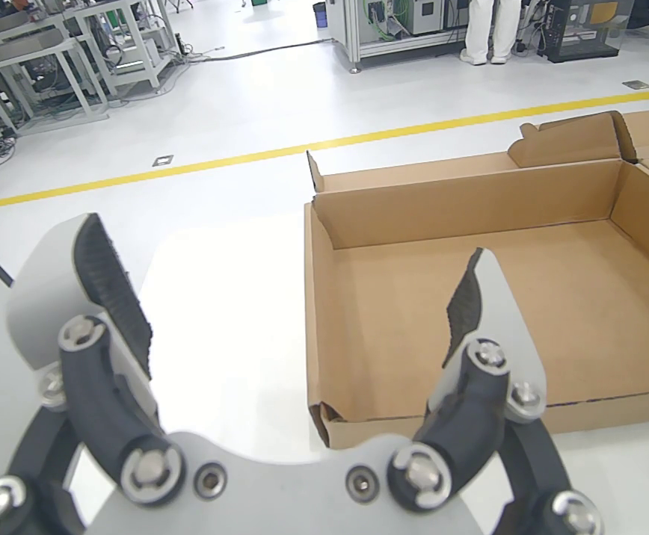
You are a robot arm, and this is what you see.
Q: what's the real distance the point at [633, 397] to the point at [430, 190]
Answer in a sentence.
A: The real-world distance between the point at [633, 397] and the point at [430, 190] is approximately 0.23 m.
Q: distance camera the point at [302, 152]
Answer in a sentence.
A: The point at [302, 152] sits 2.05 m from the camera.
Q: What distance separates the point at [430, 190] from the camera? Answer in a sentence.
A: The point at [430, 190] is at a depth of 0.38 m.
